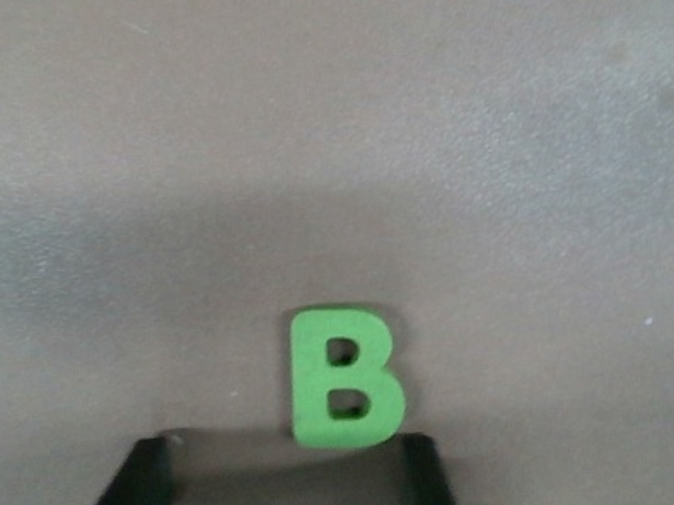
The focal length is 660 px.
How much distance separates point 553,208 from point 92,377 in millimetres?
114

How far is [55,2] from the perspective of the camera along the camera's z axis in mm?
151

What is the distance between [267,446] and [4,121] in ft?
0.323

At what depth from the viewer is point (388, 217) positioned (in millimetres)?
152

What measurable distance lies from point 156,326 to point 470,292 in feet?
0.241

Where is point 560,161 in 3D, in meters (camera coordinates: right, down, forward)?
(0.051, -0.021, 0.150)

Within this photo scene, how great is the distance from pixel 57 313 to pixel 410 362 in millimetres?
84

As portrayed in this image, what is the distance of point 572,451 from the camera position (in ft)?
0.507

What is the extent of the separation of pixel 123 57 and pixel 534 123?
0.096 m

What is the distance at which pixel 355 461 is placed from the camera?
6.13 inches

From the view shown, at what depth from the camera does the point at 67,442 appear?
0.157m

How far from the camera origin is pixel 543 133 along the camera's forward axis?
0.492ft

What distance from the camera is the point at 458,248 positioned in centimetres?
15.2

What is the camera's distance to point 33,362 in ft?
0.513

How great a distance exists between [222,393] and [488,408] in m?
0.062

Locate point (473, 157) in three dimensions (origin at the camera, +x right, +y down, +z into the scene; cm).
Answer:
(3.1, -2.2, 15.1)

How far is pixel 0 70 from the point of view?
0.499ft

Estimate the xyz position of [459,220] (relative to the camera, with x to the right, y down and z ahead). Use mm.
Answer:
(28, -7, 152)
